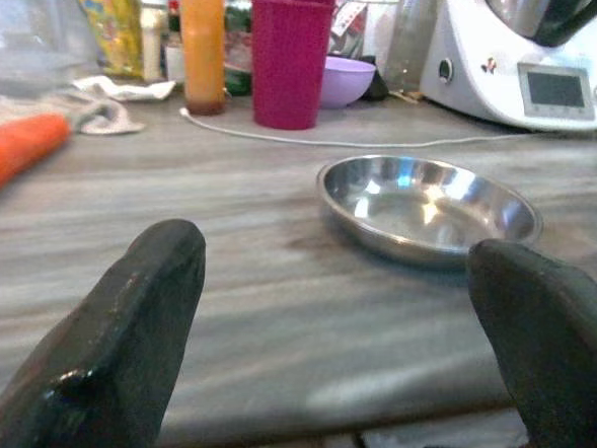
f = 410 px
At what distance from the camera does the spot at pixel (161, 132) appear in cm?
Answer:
47.3 cm.
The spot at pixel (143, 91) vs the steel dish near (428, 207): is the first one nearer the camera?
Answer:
No.
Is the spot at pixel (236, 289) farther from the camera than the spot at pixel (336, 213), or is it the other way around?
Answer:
The spot at pixel (336, 213).
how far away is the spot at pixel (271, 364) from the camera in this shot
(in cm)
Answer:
19.0 cm.
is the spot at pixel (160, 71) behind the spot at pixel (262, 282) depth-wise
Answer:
Yes.
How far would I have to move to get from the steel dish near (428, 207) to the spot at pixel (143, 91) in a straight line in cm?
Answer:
43.8 cm.
